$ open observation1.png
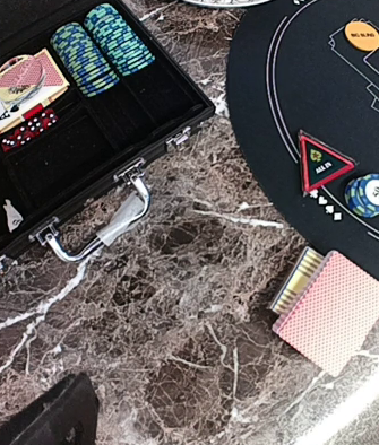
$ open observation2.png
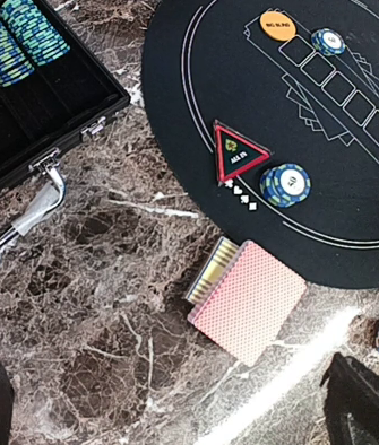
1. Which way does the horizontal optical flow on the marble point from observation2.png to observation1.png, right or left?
right
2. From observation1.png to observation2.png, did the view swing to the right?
yes
